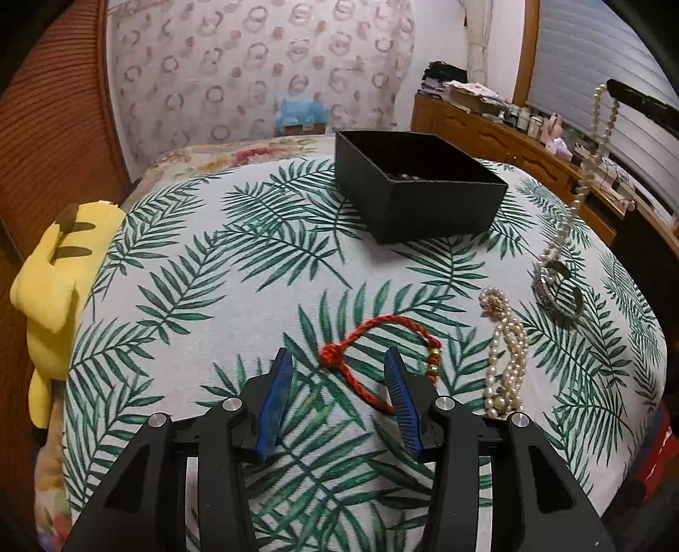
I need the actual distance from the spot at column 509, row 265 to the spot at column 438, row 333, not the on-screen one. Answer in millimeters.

115 millimeters

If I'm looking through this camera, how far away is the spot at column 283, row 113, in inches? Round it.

64 inches

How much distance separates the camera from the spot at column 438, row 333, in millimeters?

152 millimeters

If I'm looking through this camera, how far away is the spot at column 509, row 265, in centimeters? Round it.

20 centimeters

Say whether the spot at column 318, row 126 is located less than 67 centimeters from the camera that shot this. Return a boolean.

False

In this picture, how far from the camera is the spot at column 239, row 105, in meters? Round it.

1.47 meters

